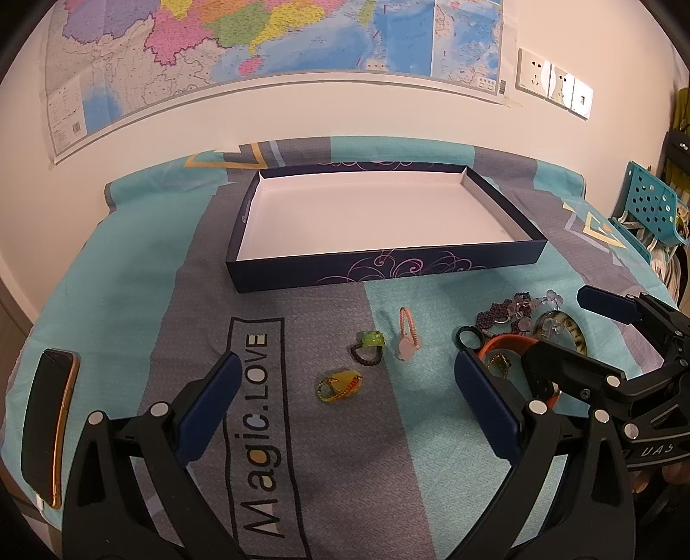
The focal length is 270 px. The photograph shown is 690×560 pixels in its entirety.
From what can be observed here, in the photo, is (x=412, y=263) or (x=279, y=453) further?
(x=412, y=263)

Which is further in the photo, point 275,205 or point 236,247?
point 275,205

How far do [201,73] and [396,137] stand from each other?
1.090 feet

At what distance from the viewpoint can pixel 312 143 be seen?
0.366 m

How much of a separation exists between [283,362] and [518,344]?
0.522 feet

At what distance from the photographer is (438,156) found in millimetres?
392

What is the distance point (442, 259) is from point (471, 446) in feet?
0.467

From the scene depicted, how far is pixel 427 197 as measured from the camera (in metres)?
0.315

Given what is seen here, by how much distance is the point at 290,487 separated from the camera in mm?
102

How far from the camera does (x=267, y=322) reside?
0.591 ft

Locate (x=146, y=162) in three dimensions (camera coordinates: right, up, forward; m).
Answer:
(-0.358, 0.206, 0.338)

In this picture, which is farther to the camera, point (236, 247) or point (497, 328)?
point (236, 247)

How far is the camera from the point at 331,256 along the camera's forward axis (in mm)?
187

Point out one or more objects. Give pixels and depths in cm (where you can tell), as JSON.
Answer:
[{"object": "empty dark blue tray", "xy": [388, 267], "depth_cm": 20.2}, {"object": "phone", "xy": [47, 426]}, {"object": "teal perforated basket", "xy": [651, 206]}, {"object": "green-topped bead ring", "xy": [369, 347]}, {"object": "yellow ring", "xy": [340, 386]}]

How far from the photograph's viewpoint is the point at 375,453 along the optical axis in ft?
0.388

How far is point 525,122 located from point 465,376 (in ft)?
1.735

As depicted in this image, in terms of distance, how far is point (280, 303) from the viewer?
0.634 feet

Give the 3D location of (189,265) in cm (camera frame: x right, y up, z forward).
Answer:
(-15.0, 1.2, 22.0)
